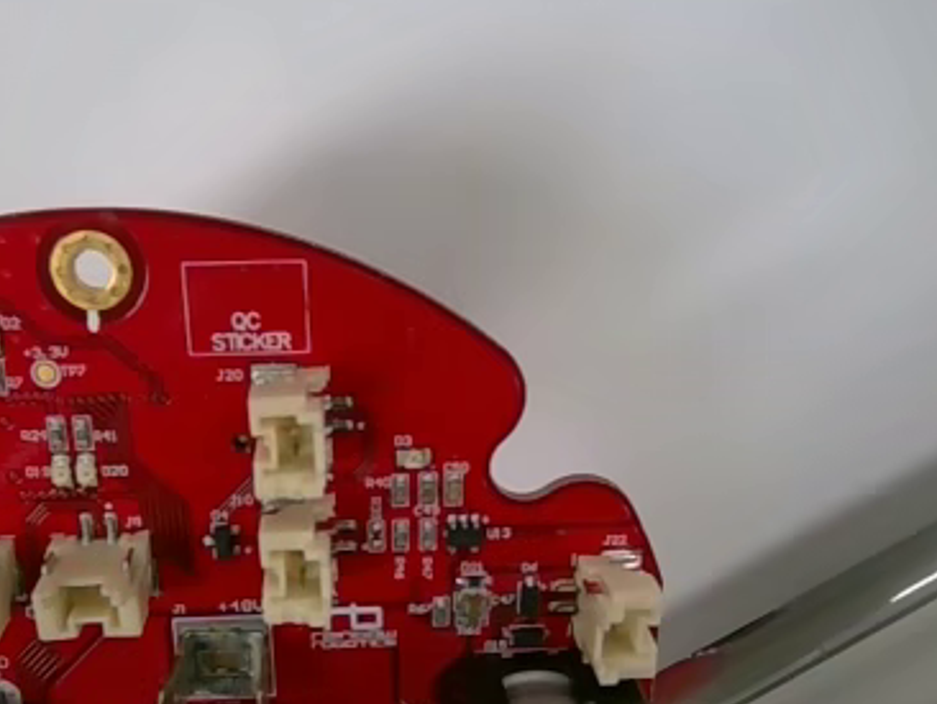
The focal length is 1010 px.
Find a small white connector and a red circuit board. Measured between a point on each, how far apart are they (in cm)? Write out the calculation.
Small white connector: pixel (615, 615), depth: about 9.1 cm
Red circuit board: pixel (418, 418), depth: about 8.9 cm
Gap across the image: about 2.5 cm
Depth gap = 9.1 - 8.9 = 0.2 cm
Straight-line distance = sqrt(gap across the image^2 + depth gap^2) = sqrt(2.5^2 + 0.2^2) = 2.5 cm
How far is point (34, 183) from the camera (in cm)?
12.8
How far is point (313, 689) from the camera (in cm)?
9.8
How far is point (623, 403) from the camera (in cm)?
14.2
